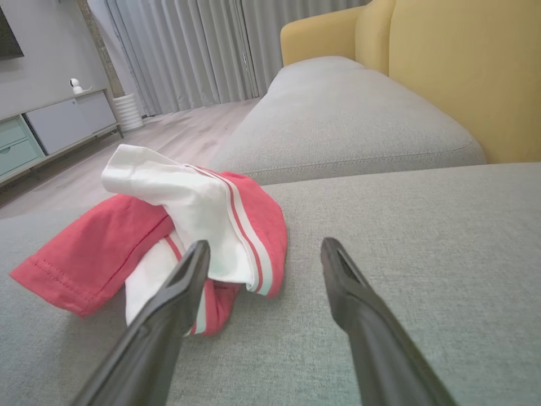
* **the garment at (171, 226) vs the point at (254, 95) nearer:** the garment at (171, 226)
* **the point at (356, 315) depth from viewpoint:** 8 cm
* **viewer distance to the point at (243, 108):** 304 cm
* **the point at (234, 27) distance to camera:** 322 cm
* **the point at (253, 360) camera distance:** 15 cm
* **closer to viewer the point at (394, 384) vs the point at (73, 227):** the point at (394, 384)
